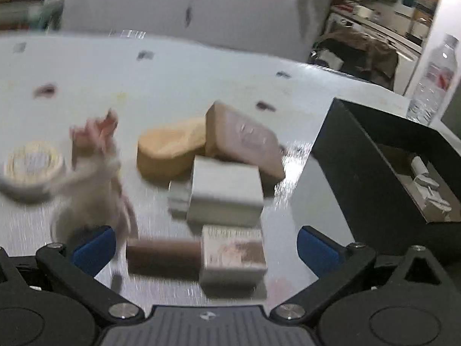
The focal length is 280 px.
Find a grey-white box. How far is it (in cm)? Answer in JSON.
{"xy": [227, 193], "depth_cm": 18.8}
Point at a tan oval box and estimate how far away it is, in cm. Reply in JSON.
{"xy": [170, 148], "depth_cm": 22.0}
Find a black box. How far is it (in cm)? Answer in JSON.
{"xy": [397, 182], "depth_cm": 17.0}
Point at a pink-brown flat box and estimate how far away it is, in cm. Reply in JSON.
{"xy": [246, 140], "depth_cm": 23.4}
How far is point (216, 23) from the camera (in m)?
1.075
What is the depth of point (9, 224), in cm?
15.8
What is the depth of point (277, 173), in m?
0.231
